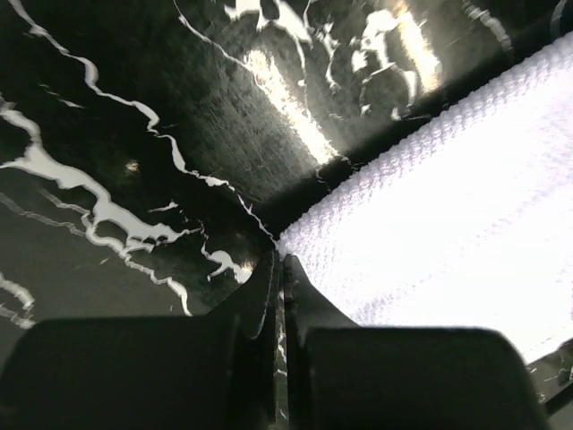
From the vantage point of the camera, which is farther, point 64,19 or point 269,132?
point 269,132

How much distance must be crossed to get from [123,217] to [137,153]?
28 millimetres

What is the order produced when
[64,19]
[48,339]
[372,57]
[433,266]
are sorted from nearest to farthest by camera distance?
[48,339] → [64,19] → [372,57] → [433,266]

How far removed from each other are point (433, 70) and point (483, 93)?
0.026 metres

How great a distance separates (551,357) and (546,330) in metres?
0.085

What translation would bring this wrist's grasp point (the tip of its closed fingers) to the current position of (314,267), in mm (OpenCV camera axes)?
(15, 5, 22)

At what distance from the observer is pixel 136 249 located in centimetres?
15.0

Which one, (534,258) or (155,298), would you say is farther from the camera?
(534,258)

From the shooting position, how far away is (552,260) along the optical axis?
216mm

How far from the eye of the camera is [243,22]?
12.4 centimetres

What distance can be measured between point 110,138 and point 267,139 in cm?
6.0

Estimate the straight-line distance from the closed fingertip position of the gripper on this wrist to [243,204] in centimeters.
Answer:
3.1

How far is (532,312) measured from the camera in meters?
0.236

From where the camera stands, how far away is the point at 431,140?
0.515 feet

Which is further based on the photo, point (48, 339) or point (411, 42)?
point (411, 42)

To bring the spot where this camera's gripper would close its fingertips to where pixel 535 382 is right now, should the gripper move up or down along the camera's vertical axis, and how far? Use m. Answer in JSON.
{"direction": "down", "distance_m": 0.131}

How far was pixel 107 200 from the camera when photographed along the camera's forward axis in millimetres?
137

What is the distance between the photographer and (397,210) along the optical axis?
0.169 metres

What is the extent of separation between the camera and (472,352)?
0.105 ft

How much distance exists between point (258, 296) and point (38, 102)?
100 millimetres

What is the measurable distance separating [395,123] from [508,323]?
0.563 ft

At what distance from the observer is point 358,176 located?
0.523 feet

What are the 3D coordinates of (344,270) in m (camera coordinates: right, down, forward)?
(0.029, 0.026, 0.177)

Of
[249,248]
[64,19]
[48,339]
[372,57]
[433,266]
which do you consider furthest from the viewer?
[433,266]

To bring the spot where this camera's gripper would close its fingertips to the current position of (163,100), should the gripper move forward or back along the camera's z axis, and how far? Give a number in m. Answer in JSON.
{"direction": "back", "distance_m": 0.022}

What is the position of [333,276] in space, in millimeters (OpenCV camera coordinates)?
(23, 29, 177)

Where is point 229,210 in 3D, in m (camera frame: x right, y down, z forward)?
(-0.026, -0.003, 0.154)
